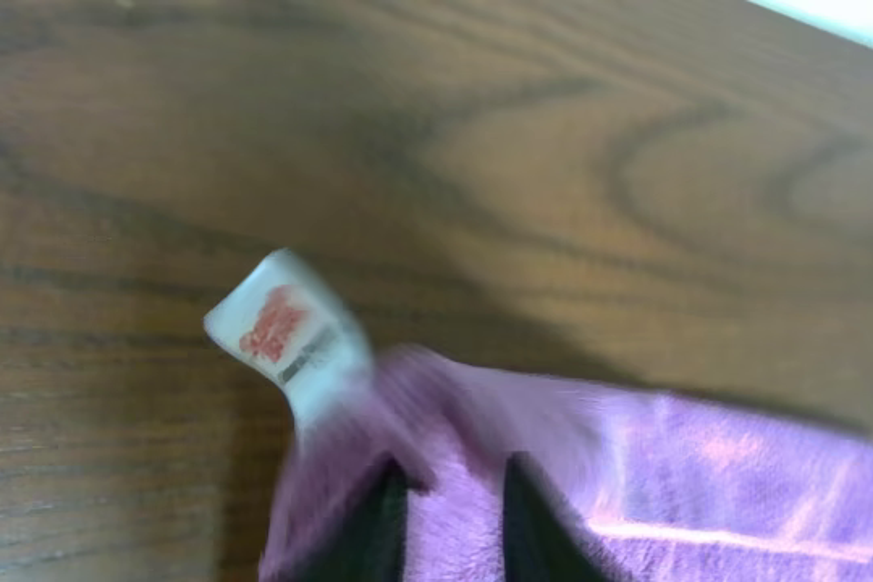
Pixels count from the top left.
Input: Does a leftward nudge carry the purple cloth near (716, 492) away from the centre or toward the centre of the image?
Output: toward the centre
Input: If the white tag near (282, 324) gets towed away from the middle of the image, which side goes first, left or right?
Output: left
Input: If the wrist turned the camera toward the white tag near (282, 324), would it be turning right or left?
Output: left
